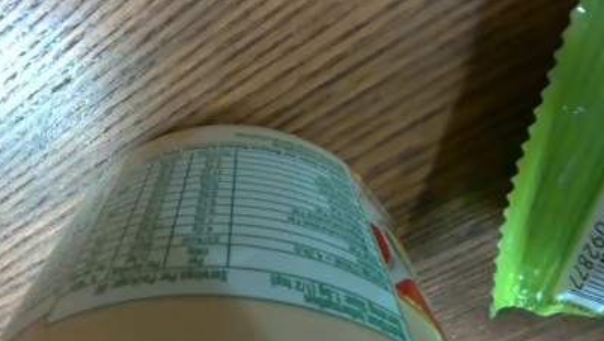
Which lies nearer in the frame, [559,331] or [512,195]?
[512,195]

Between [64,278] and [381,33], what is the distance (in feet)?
0.219

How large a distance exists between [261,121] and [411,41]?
0.031 metres

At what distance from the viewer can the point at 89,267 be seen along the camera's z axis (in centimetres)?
6.5

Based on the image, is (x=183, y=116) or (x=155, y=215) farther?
(x=183, y=116)

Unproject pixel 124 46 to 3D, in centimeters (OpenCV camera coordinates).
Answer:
(-3.3, -2.3, 8.6)

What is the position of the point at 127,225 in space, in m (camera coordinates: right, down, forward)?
(-0.026, 0.008, 0.071)

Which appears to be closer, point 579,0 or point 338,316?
point 338,316

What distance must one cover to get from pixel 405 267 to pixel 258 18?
50 mm

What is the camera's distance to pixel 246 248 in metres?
0.065

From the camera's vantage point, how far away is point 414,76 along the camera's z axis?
0.094 m

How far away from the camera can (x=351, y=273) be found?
0.070 m

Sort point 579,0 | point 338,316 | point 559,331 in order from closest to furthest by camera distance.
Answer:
point 338,316, point 579,0, point 559,331

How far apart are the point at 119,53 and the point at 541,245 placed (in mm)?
83

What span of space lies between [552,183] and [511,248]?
0.045ft

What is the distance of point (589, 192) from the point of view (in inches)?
3.38

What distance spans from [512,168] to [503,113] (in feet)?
0.040

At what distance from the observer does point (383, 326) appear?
6.5cm

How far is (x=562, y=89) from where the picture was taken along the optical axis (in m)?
0.085

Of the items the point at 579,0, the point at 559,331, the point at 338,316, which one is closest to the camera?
the point at 338,316

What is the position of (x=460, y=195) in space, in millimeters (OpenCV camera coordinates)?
(32, 5, 107)

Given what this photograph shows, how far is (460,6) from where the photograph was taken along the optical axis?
0.293 feet

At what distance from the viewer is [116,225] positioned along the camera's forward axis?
0.072 metres
